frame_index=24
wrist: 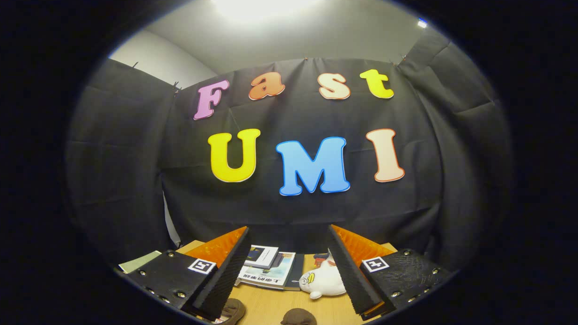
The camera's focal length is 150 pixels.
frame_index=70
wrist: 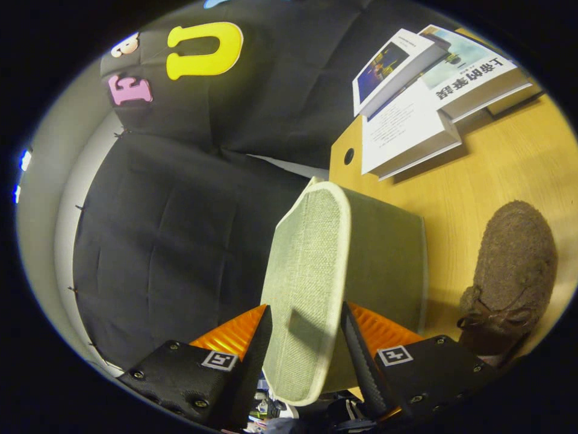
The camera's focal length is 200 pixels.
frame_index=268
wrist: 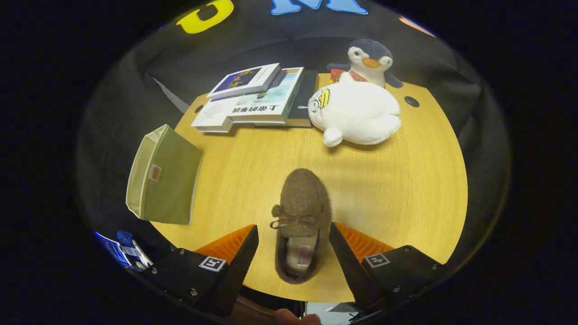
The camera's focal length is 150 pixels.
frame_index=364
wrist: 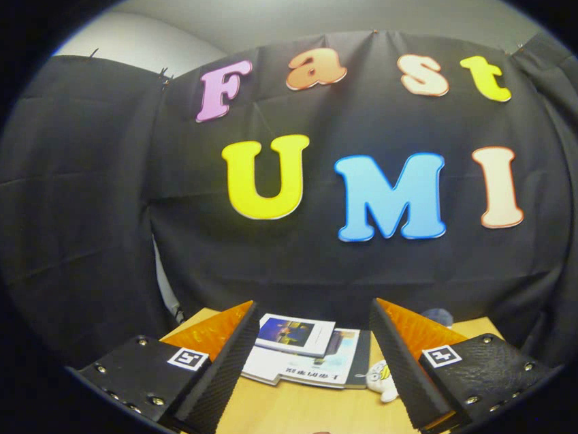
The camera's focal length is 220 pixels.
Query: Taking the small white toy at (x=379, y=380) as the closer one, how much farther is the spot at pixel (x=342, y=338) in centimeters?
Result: 20.2 centimeters.
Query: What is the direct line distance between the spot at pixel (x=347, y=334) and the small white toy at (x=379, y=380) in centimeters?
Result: 22.2 centimeters.
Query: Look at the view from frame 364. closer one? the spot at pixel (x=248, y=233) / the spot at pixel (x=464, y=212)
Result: The spot at pixel (x=464, y=212).
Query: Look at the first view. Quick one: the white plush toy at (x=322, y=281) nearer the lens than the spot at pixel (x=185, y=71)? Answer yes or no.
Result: Yes.
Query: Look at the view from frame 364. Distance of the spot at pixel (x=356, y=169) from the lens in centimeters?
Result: 68.3 centimeters.
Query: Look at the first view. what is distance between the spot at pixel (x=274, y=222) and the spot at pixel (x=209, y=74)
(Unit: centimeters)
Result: 331.9 centimeters.
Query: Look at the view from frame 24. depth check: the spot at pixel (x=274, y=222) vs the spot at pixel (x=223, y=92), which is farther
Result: The spot at pixel (x=223, y=92).
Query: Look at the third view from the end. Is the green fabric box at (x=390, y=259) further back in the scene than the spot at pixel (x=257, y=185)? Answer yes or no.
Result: No.
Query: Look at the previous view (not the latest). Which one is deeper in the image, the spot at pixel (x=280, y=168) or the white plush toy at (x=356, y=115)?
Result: The spot at pixel (x=280, y=168).
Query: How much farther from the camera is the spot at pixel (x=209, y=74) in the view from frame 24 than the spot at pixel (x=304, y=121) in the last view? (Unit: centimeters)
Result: 160.6 centimeters.
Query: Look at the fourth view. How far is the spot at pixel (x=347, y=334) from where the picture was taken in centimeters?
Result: 55.9 centimeters.
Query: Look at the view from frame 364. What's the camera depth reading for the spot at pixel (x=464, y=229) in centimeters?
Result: 55.0 centimeters.
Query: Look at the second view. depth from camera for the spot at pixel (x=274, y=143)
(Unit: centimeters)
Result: 90.2 centimeters.
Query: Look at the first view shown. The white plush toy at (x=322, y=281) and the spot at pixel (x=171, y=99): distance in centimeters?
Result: 197.5 centimeters.
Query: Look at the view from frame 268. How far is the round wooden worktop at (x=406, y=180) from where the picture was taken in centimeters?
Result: 25.9 centimeters.
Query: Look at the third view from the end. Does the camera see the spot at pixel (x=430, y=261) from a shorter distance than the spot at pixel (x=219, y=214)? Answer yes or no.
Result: Yes.
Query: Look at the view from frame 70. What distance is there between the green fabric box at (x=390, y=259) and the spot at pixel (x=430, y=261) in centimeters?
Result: 8.6 centimeters.
